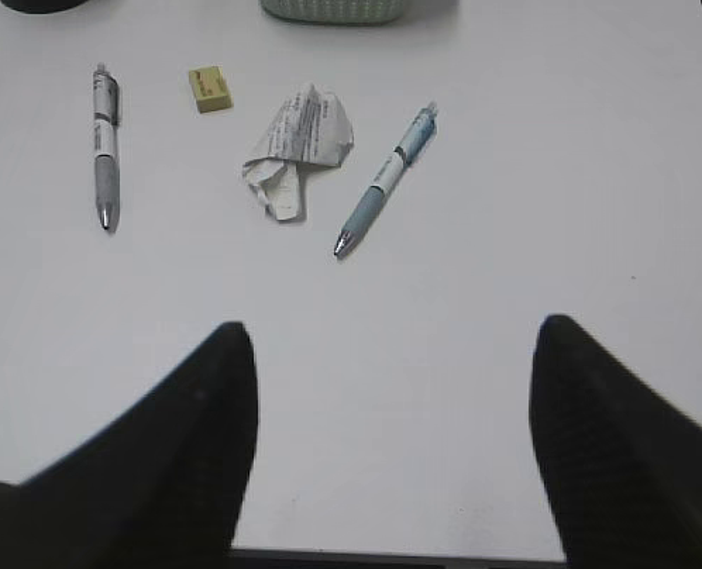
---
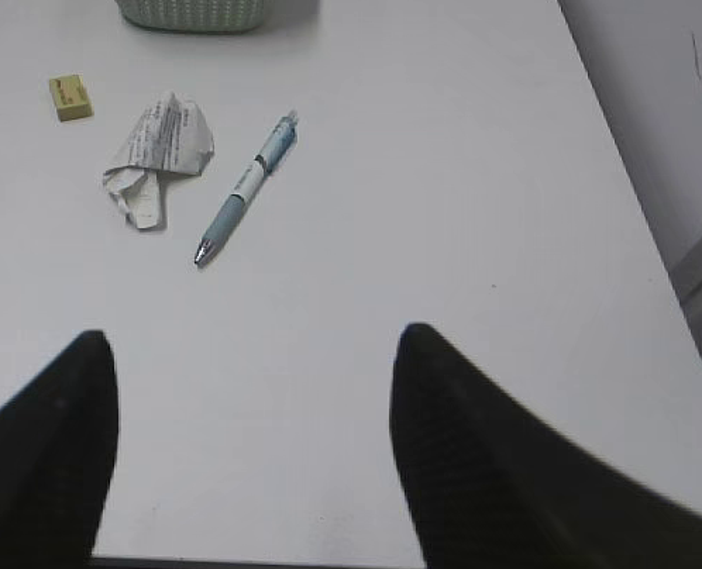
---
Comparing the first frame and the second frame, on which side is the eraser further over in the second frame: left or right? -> left
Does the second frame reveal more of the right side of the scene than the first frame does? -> yes
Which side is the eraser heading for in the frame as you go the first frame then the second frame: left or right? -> left
